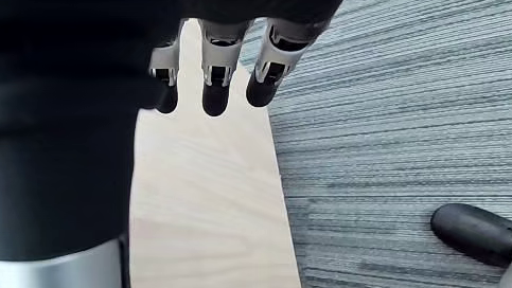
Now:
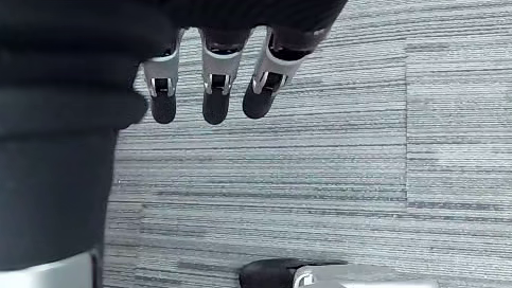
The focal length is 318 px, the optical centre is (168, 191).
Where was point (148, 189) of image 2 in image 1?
[316, 181]
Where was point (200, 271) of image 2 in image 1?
[392, 274]
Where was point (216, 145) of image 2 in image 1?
[405, 125]
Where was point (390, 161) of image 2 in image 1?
out of view
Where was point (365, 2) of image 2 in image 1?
out of view
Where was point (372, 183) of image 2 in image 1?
out of view
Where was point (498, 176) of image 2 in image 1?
out of view
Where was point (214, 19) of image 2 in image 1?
on the gripper
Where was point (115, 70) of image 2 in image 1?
on the gripper
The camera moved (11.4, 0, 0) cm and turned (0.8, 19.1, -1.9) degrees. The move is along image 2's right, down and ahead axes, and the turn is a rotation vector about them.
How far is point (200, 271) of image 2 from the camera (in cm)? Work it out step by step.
Match in image 1: (392, 274)
Lens distortion: small
With the camera's turn undone = (392, 274) rotated by (-0.8, -19.1, 1.9) degrees = (258, 271)
Shift in x = 258 - 200 = 58 px
Pixels from centre = 258 - 168 = 90 px
Depth = (focal length · move right - pixels from centre · move ahead) / shift = (318 · 11.4 - 90 · 0) / 58 = (3625.2 - 0) / 58 = 3625.2 / 58 = 62.5 cm
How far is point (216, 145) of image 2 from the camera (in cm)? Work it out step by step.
Match in image 1: (405, 125)
Lens distortion: small
With the camera's turn undone = (405, 125) rotated by (-0.8, -19.1, 1.9) degrees = (270, 145)
Shift in x = 270 - 216 = 54 px
Pixels from centre = 270 - 168 = 102 px
Depth = (focal length · move right - pixels from centre · move ahead) / shift = (318 · 11.4 - 102 · 0) / 54 = (3625.2 - 0) / 54 = 3625.2 / 54 = 67.1 cm
